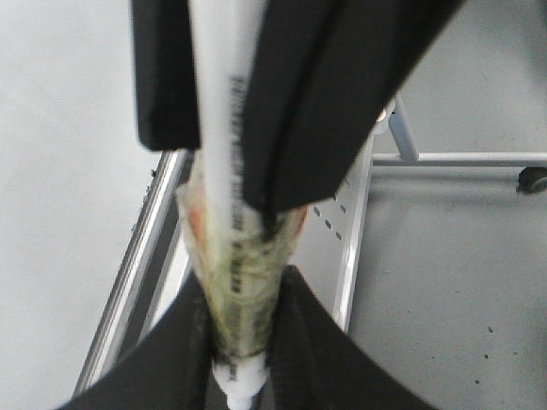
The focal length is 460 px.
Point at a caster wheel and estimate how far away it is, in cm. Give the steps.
Pixel: (533, 177)
Edge pixels: (532, 167), (532, 193)
Size in the image = 193 - 167 = 26 px
Actual size ≈ 5.4 cm
Depth = focal length × actual size / size in the image = 460 × 5.4 / 26 = 95.5 cm
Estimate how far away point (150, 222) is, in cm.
29.3
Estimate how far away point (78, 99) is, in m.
0.25
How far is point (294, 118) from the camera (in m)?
0.06
